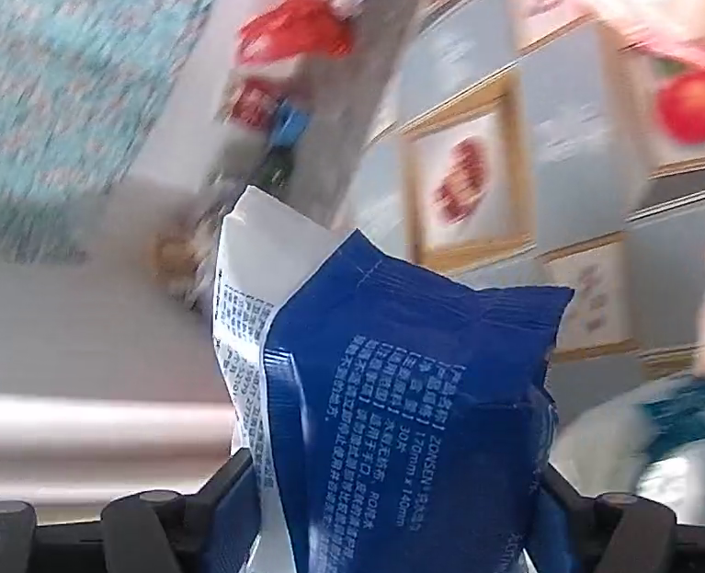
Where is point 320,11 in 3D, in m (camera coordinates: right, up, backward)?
(-0.084, 0.678, -1.589)

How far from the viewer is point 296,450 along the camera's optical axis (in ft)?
0.356

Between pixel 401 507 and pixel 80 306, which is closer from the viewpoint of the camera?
pixel 401 507

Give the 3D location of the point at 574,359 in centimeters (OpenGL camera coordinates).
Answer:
(13.3, -4.3, -39.3)

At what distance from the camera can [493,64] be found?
472mm

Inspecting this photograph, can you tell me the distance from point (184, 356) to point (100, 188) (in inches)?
21.84

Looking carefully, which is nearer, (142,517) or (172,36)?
(142,517)

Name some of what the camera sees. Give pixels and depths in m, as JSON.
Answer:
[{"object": "counter", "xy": [560, 131], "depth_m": 0.415}, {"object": "packet", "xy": [403, 407], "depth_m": 0.102}]

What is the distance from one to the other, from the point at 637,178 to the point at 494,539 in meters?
0.308

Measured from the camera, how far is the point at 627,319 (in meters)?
0.361

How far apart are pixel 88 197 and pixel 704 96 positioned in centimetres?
186.1

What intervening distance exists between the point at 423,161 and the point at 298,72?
1403 millimetres

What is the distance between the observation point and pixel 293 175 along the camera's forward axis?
72.82 inches

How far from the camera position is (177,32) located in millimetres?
1666

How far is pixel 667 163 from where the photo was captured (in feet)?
1.123

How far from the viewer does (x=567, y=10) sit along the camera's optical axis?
0.409 meters

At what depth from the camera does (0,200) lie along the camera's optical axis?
1.825 metres

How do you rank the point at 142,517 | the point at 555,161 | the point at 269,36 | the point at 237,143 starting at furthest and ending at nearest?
the point at 237,143 > the point at 269,36 > the point at 555,161 > the point at 142,517
